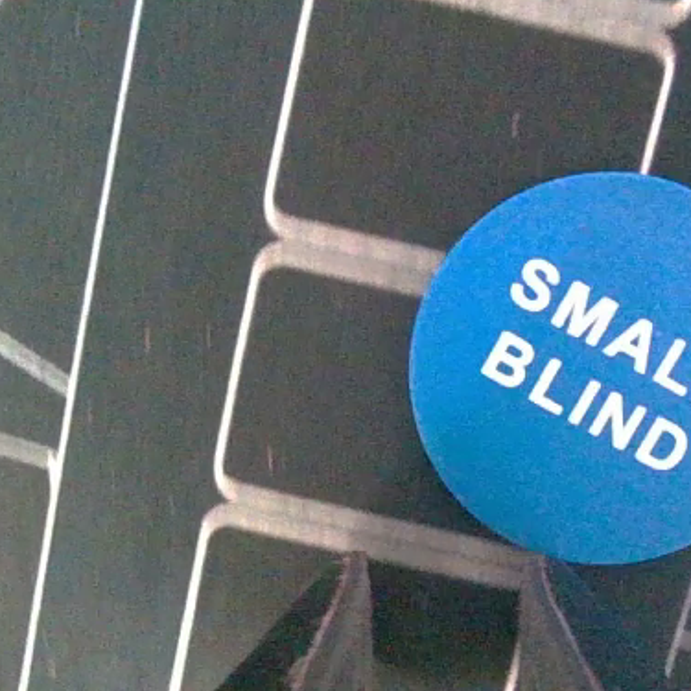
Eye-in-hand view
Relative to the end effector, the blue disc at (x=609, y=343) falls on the right.
